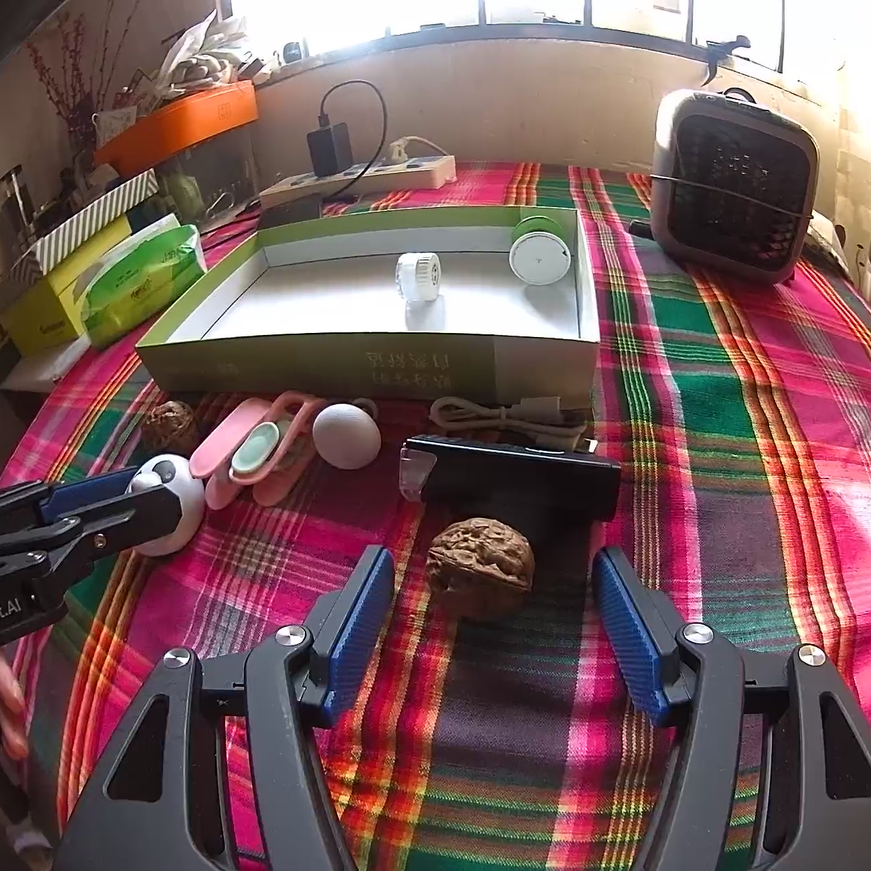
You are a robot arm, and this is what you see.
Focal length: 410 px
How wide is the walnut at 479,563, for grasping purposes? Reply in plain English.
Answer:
Edge to edge, the walnut at 479,563 spans 29 millimeters.
